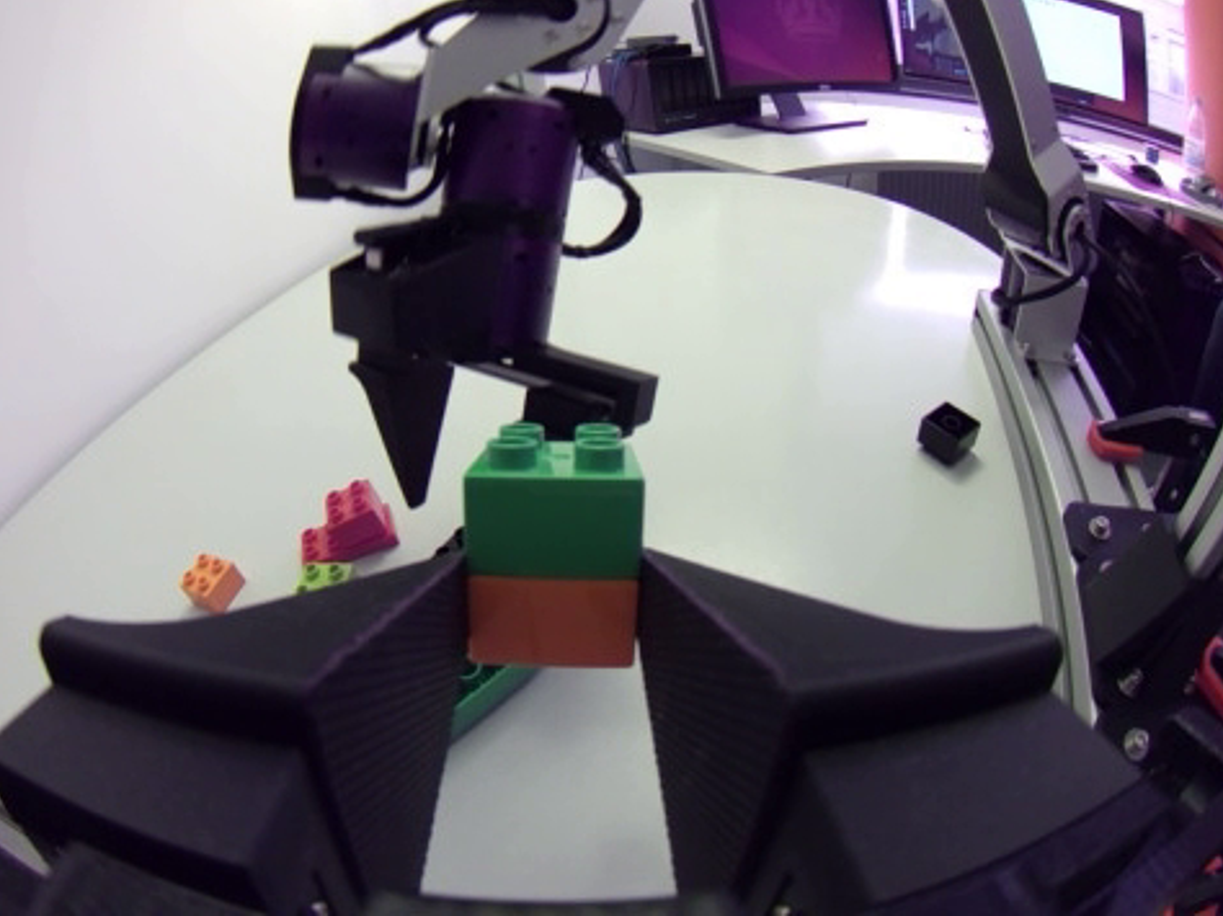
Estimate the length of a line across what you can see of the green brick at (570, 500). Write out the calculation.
Actual span ≈ 3.2 cm
Endpoints: (465, 500), (643, 500)
Span in the image = 643 - 465 = 178 px
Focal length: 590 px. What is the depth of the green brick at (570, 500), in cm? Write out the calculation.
Distance from the camera = focal length * actual span / span in the image = 590 * 3.2 / 178 = 10.6 cm
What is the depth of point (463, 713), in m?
0.228
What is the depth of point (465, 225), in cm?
22.6
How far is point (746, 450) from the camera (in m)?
0.358
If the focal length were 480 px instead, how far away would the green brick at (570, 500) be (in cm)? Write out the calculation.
Distance from the camera = focal length * actual span / span in the image = 480 * 3.2 / 178 = 8.6 cm
